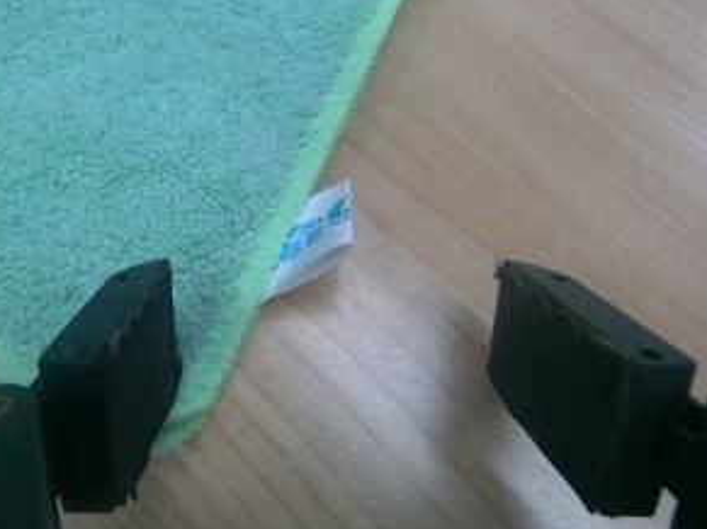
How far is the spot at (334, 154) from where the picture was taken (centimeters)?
13.0 centimeters, roughly.
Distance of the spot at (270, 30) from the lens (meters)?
Close to 0.141 meters.
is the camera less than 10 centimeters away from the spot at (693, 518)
Yes
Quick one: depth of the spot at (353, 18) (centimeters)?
I'd estimate 14.6 centimeters.
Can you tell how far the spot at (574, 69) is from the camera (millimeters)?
I'd estimate 148 millimeters.
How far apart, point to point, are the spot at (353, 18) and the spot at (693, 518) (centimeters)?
The distance is about 13.2 centimeters.
